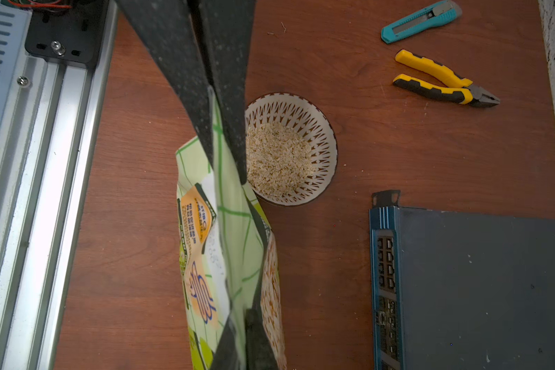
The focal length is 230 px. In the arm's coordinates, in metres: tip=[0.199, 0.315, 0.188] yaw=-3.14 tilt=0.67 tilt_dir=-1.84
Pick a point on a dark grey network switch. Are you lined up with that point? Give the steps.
Dark grey network switch: pixel (484, 293)
Going straight down, the gripper lands at: (213, 268)
Offset right in the image ≈ 0.318 m
Offset up in the image ≈ -0.026 m
Image right, in the arm's axes = (cos(yaw), sin(yaw)) = (cos(-3.14), sin(-3.14)) = (-1.000, -0.002)
Image up, in the arm's axes = (-sin(yaw), cos(yaw)) = (0.002, -1.000)
Move = offset right × image right + offset up × image up = 0.318 × (-1.000, -0.002) + (-0.026) × (0.002, -1.000) = (-0.318, 0.025) m
Goal = tip + move = (0.199, 0.315) + (-0.318, 0.025) = (-0.119, 0.340) m
Distance to move = √((-0.318)² + 0.025²) = 0.319 m
Lined up (within 0.02 m)? 0.319 ≥ 0.02, so no
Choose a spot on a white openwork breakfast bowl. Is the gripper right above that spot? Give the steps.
White openwork breakfast bowl: pixel (321, 131)
Going straight down, the gripper lands at: (213, 268)
Offset right in the image ≈ 0.112 m
Offset up in the image ≈ 0.144 m
Image right, in the arm's axes = (cos(yaw), sin(yaw)) = (cos(-3.14), sin(-3.14)) = (-1.000, -0.002)
Image up, in the arm's axes = (-sin(yaw), cos(yaw)) = (0.002, -1.000)
Move = offset right × image right + offset up × image up = 0.112 × (-1.000, -0.002) + 0.144 × (0.002, -1.000) = (-0.112, -0.144) m
Goal = tip + move = (0.199, 0.315) + (-0.112, -0.144) = (0.087, 0.171) m
Distance to move = √((-0.112)² + (-0.144)²) = 0.182 m
Lined up (within 0.02 m)? 0.182 ≥ 0.02, so no
